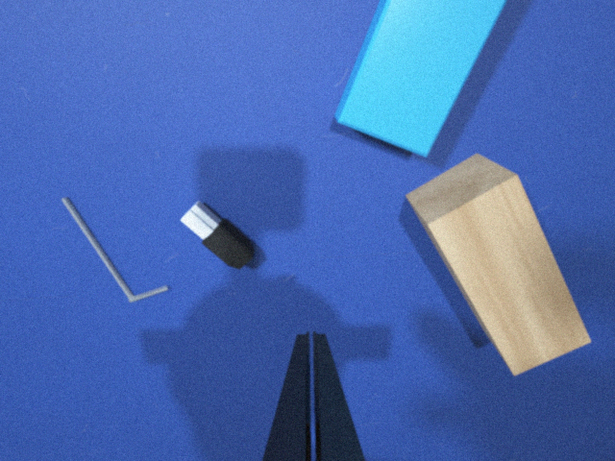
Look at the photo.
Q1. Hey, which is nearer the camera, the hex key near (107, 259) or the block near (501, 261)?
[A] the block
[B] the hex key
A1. A

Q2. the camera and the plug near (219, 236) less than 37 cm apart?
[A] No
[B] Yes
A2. B

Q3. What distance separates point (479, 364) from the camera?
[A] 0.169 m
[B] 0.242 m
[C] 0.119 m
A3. B

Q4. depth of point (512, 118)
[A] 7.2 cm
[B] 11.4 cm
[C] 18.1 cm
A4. C

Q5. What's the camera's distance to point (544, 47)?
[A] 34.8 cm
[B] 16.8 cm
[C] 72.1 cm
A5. B

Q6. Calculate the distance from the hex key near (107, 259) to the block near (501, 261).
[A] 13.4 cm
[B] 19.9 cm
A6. B

